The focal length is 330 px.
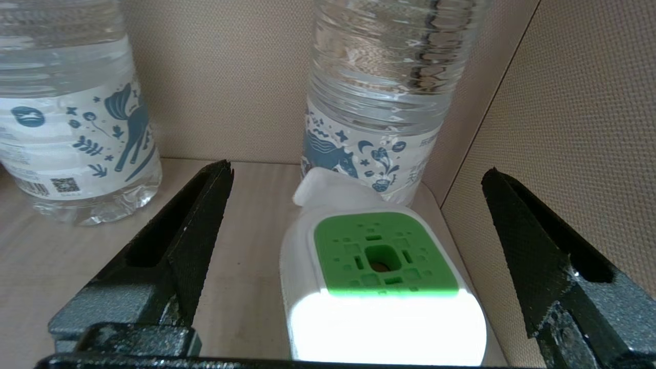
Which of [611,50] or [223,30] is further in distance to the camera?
[223,30]

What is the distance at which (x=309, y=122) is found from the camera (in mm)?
158

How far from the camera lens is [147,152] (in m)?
0.177

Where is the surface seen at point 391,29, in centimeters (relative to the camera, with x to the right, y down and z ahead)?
(2.1, -5.3, 11.2)

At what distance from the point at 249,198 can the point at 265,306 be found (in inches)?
2.96

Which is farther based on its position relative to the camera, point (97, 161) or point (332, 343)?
point (97, 161)

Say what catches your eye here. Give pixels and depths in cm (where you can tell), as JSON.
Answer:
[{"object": "water bottle", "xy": [394, 97]}, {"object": "side wall", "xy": [573, 128], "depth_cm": 12.7}]

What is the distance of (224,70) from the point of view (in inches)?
7.26

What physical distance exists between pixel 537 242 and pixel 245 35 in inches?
6.28

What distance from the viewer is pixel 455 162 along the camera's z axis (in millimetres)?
209

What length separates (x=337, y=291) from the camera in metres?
0.077

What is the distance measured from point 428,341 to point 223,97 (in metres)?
0.173

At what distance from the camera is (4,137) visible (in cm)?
13.5

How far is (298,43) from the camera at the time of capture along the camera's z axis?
17.5cm

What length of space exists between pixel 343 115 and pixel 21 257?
17.4cm

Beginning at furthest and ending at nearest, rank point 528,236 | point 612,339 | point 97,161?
point 97,161
point 528,236
point 612,339

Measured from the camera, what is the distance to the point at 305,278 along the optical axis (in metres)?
0.081

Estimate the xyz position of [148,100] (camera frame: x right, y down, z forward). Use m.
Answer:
(-0.108, -0.051, 0.196)
